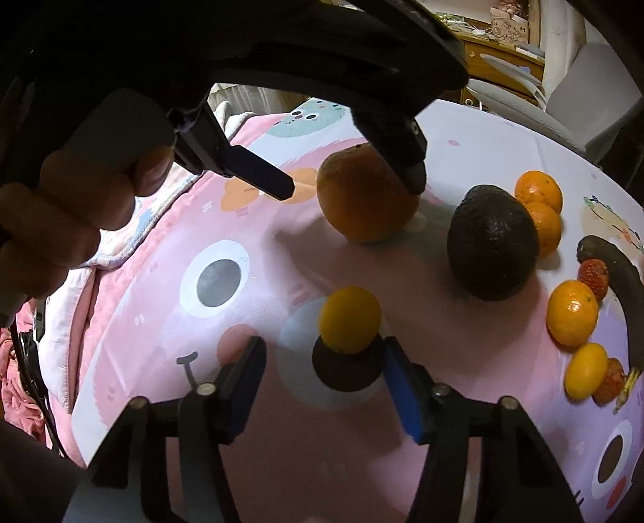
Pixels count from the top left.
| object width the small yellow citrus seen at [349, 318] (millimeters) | 30 |
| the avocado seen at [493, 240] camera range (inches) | 3.8 |
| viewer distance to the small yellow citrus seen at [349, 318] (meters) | 0.113 |
